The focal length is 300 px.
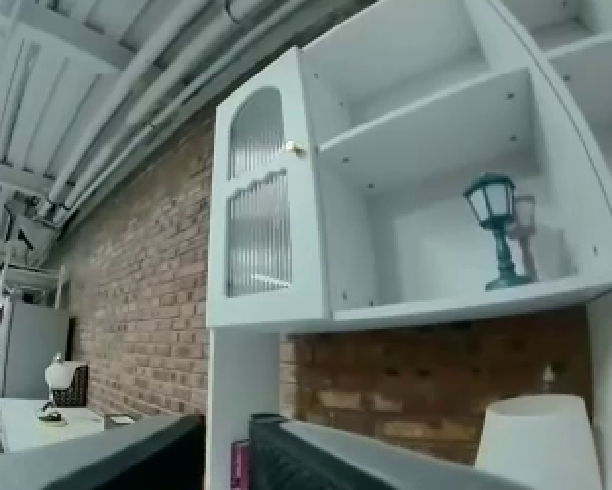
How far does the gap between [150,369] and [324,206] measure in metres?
1.21

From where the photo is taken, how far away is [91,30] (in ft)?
3.94

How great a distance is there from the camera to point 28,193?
215.3 centimetres

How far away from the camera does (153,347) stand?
122.9cm

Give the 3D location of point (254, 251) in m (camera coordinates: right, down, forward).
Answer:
(-0.103, 0.013, 0.592)

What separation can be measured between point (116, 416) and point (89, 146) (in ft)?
5.64

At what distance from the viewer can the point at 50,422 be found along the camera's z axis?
1.01 meters

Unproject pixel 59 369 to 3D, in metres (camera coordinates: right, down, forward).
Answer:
(-1.266, 0.663, 1.128)

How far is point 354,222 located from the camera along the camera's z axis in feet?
2.11

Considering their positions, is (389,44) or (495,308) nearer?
(495,308)

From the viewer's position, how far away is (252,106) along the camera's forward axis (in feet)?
2.38

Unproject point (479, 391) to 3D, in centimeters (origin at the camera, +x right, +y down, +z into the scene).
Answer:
(37.8, 29.4, 57.1)

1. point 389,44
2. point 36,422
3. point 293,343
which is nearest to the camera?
point 389,44

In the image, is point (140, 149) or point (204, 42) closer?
point (204, 42)

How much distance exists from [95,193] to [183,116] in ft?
4.66

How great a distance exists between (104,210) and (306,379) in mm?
2253

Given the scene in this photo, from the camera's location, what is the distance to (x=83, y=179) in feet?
6.20

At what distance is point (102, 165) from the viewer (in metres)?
1.79

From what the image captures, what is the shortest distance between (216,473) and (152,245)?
1261 millimetres

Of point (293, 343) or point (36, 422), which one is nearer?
point (293, 343)

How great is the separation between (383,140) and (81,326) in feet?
8.08

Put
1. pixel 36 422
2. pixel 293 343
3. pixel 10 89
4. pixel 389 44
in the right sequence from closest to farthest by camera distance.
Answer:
pixel 389 44 < pixel 293 343 < pixel 36 422 < pixel 10 89

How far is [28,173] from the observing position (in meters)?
2.15
